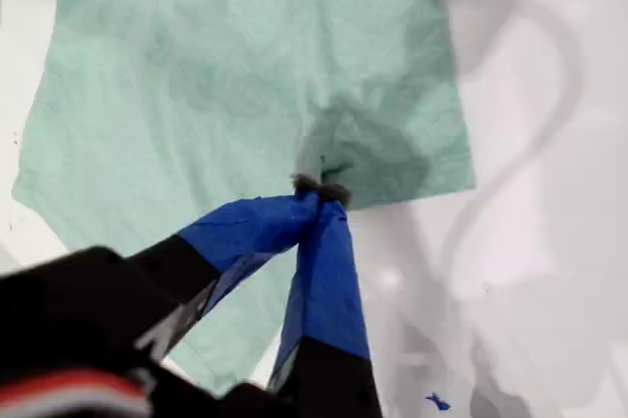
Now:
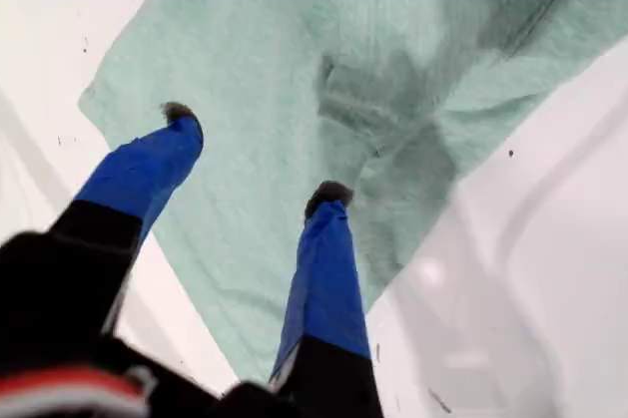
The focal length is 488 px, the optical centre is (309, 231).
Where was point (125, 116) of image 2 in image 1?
[47, 189]
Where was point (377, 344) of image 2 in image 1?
hidden
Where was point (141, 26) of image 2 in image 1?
[41, 111]
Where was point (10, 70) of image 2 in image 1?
out of view
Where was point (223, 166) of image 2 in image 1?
[128, 201]
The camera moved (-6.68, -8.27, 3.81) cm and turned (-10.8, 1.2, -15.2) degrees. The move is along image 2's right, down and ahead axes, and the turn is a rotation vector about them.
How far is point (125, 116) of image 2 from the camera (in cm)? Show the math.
Same point in image 1: (47, 189)
Lens distortion: small
With the camera's turn undone = (47, 189) rotated by (10.8, -1.2, 15.2) degrees = (55, 19)
Disparity in y = 19 - 116 = -97 px
Pixels from centre = 19 - 231 = -212 px
Depth = (focal length * move down - pixels from centre * move ahead) / disparity = (488 * (-8.27) - (-212) * 3.81) / (-97) = (-4035.76 - (-807.72)) / (-97) = -3228.04 / (-97) = 33.3 cm
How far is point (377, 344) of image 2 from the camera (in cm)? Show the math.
Same point in image 1: hidden, so can't triangulate
Depth by eye ≈ 29.5 cm
